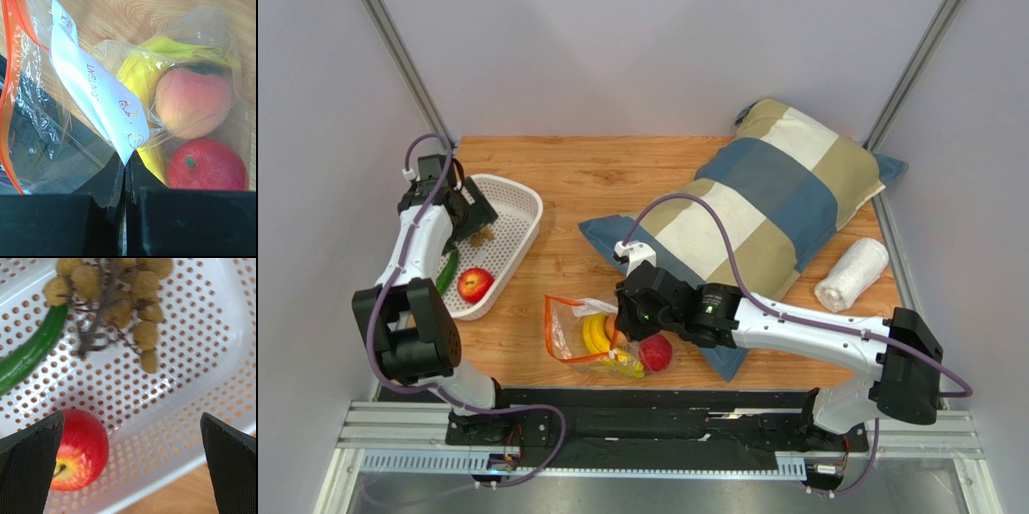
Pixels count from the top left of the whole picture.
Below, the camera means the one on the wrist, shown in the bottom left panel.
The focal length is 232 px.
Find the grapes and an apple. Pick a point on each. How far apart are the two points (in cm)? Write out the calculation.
Grapes: at (127, 300), depth ≈ 20.6 cm
Apple: at (81, 447), depth ≈ 21.0 cm
Gap in the image plane ≈ 13.9 cm
Depth gap = 21.0 − 20.6 = 0.4 cm
Straight-line distance = √(gap in the image plane² + depth gap²) = √(13.9² + 0.4²) = 13.9 cm
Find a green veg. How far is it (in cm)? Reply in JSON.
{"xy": [14, 367], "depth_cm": 21.8}
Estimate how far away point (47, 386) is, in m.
0.251
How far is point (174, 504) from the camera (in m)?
0.328
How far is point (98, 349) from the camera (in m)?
0.241
